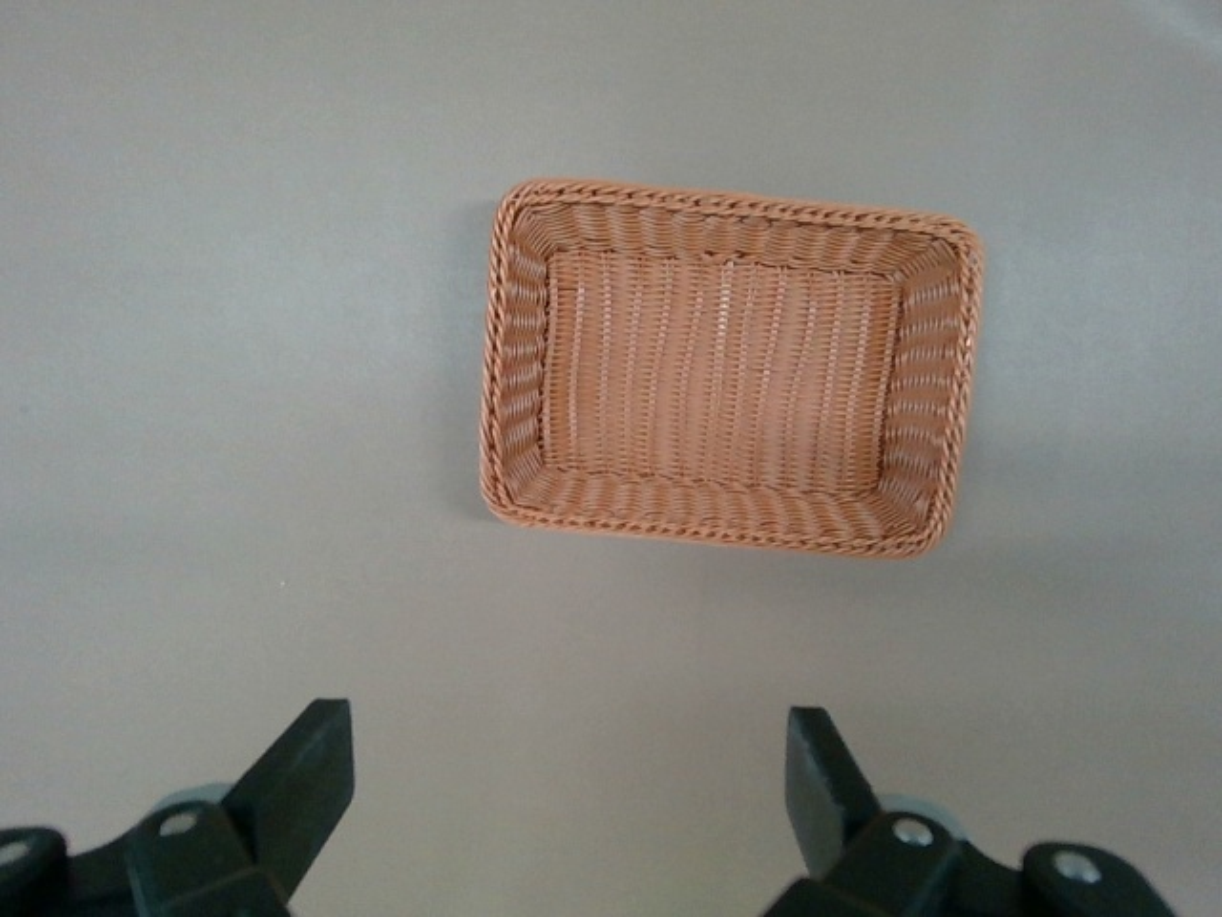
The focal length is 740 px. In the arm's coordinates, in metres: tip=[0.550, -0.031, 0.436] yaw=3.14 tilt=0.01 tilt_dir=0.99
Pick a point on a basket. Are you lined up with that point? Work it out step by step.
Basket: pixel (718, 367)
Spot straight below the gripper: (608, 495)
Gap right in the image: about 0.088 m
Gap up in the image: about 0.095 m
Image right, in the arm's axes = (cos(yaw), sin(yaw)) = (cos(3.14), sin(3.14)) = (-1.000, 0.002)
Image up, in the arm's axes = (-sin(yaw), cos(yaw)) = (-0.002, -1.000)
Move = gap right * image right + gap up * image up = 0.088 * (-1.000, 0.002) + 0.095 * (-0.002, -1.000) = (-0.088, -0.095) m
Goal = tip + move = (0.550, -0.031) + (-0.088, -0.095) = (0.462, -0.126) m
Distance to move = sqrt((-0.088)^2 + (-0.095)^2) = 0.129 m
Lined up (within 0.02 m)? 0.129 >= 0.02, so no
